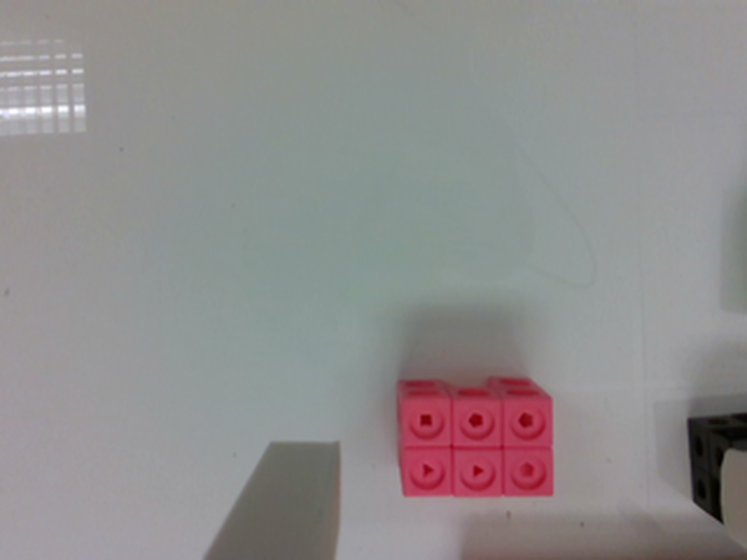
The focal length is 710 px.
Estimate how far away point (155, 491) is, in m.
0.317
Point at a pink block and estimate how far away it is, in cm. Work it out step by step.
Location: (528, 467)
Edge pixels: (505, 472), (552, 472)
Span in pixels = 552 - 505 = 47 px
True span: about 1.8 cm
Distance = focal length * true span / span in pixels = 710 * 1.8 / 47 = 27.2 cm
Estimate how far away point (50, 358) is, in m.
0.314
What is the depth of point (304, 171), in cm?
31.4
